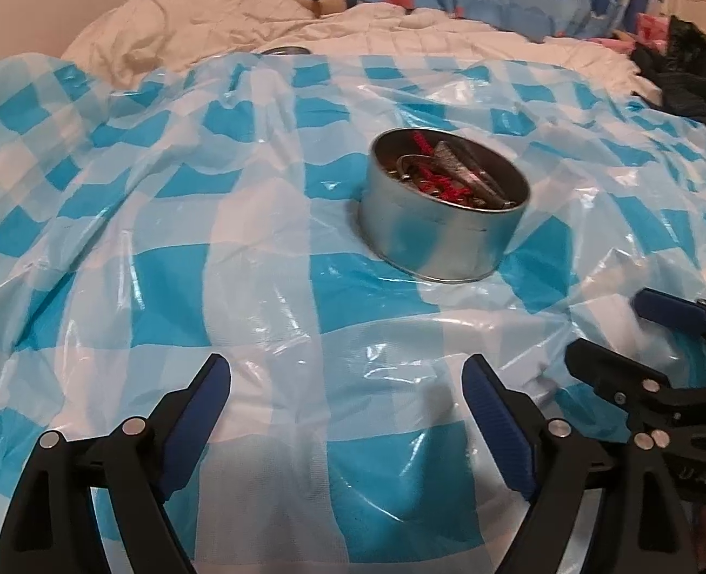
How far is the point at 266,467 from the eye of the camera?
11.5 centimetres

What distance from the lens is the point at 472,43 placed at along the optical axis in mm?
522

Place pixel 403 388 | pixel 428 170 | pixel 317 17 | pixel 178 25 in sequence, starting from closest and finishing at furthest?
pixel 403 388
pixel 428 170
pixel 178 25
pixel 317 17

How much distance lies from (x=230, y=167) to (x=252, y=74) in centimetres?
15.2

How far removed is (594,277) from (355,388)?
0.149 meters

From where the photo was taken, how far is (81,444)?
0.200 ft

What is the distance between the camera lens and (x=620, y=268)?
15.3cm

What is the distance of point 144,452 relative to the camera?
0.204 feet

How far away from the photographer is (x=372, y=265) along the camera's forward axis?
17.7cm

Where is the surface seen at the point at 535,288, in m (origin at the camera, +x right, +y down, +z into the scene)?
(0.104, 0.002, 0.170)

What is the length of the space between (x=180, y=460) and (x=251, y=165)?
0.223 meters

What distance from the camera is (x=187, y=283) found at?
0.155 meters

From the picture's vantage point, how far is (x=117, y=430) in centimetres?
6.4

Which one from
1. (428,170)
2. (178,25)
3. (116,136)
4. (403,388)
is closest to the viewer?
(403,388)

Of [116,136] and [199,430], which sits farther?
[116,136]

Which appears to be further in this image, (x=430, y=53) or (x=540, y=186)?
(x=430, y=53)

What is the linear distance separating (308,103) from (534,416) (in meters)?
0.318

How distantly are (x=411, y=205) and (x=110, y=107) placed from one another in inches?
17.75

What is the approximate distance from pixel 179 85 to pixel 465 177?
44.6 cm

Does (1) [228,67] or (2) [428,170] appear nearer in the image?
(2) [428,170]

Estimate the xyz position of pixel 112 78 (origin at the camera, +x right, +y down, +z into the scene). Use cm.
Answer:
(-43.5, -37.2, 39.4)

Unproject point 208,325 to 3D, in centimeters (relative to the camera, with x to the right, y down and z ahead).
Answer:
(-7.0, 1.9, 15.0)

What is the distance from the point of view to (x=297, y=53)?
491 mm
